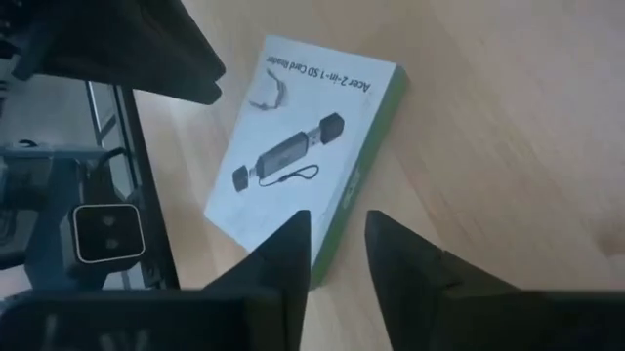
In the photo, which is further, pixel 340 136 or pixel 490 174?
pixel 340 136

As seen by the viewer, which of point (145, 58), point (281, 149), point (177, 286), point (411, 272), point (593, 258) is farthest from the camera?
point (177, 286)

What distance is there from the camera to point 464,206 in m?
0.130

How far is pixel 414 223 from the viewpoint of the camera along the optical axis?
14.1cm

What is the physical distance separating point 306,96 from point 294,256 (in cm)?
10.6

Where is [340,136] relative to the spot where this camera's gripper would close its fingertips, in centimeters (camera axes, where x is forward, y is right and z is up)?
(3.8, 0.3, 3.7)

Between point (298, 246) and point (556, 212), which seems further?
point (556, 212)

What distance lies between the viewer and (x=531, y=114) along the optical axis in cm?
12.0

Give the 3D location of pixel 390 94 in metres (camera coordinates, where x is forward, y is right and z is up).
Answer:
(0.140, 0.035, 0.036)

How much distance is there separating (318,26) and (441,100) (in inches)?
3.32

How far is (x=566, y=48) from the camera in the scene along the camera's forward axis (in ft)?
0.379

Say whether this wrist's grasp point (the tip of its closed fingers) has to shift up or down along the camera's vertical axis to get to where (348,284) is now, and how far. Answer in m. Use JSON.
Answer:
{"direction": "down", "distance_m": 0.035}

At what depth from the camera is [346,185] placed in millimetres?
144

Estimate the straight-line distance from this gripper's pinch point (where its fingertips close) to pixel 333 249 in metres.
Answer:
0.052

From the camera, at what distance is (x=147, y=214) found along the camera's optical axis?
249mm

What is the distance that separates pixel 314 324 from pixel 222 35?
7.85 inches

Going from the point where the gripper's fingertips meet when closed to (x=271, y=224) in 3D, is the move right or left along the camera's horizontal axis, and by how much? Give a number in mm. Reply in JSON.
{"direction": "left", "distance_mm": 30}

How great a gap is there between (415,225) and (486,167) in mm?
38

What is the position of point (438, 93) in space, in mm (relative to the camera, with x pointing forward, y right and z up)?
(140, 57, 36)

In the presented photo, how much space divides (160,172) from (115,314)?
0.803 ft

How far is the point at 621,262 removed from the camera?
10.3 centimetres

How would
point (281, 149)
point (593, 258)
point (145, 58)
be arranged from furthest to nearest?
point (281, 149)
point (145, 58)
point (593, 258)

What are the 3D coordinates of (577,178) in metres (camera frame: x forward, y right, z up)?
(0.111, 0.095, -0.001)

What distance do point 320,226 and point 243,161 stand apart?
62 mm

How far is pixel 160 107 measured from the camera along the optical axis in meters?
0.264

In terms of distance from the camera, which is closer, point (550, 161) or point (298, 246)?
point (298, 246)

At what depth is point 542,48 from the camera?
4.72 inches
